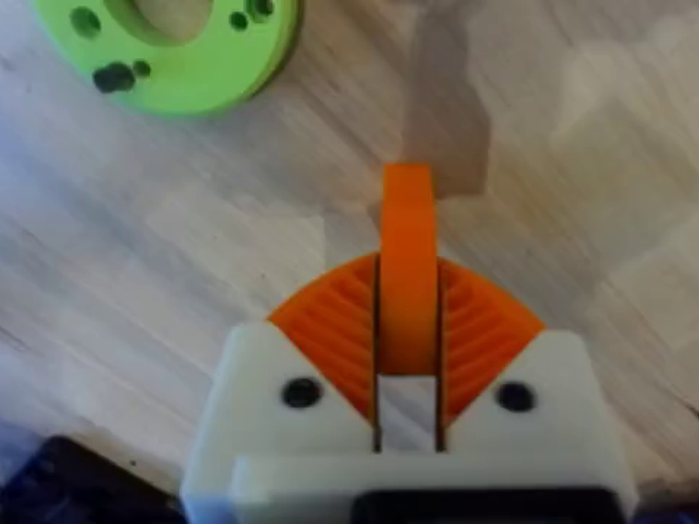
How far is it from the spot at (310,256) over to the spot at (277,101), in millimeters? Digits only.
73
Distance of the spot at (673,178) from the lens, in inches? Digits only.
8.6
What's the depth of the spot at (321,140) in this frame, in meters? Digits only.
0.224
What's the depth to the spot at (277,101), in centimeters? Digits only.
21.8
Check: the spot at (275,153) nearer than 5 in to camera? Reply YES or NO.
NO
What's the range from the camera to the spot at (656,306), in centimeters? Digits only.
25.2
